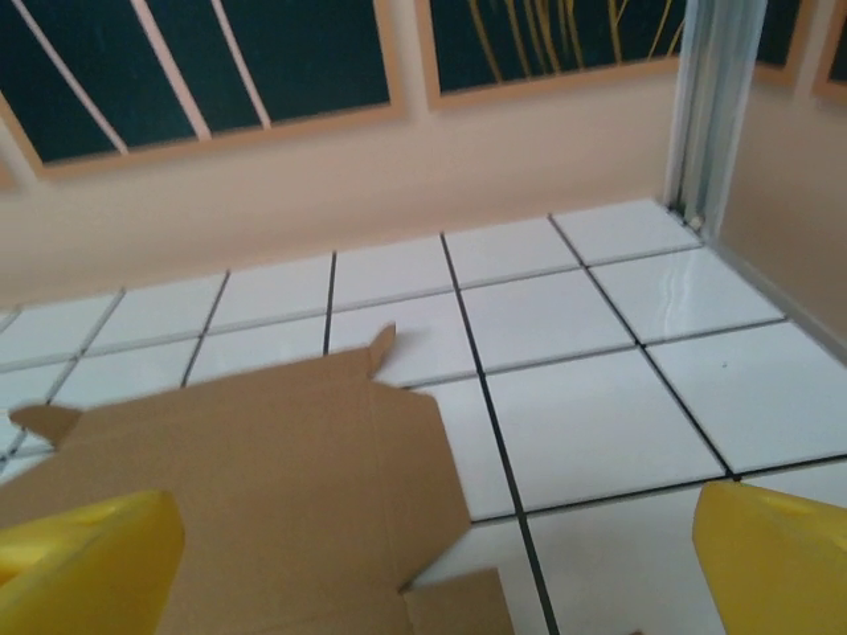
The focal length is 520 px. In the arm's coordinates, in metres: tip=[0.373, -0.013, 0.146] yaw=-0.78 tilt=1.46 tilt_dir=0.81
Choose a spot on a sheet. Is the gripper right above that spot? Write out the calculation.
Sheet: at (253, 502)
Where the gripper would land: below the picture
Offset right in the picture: about -0.112 m
Offset up in the picture: about 0.116 m
Picture right, in the arm's axes = (cos(yaw), sin(yaw)) = (cos(-0.78), sin(-0.78)) = (0.711, -0.703)
Picture up, in the arm's axes = (-sin(yaw), cos(yaw)) = (0.703, 0.711)
Move = offset right * picture right + offset up * picture up = -0.112 * (0.711, -0.703) + 0.116 * (0.703, 0.711) = (0.002, 0.161) m
Target = tip + move = (0.373, -0.013) + (0.002, 0.161) = (0.375, 0.148) m
Distance to move = sqrt(0.002^2 + 0.161^2) = 0.161 m
Lined up (within 0.02 m)? 0.161 >= 0.02, so no
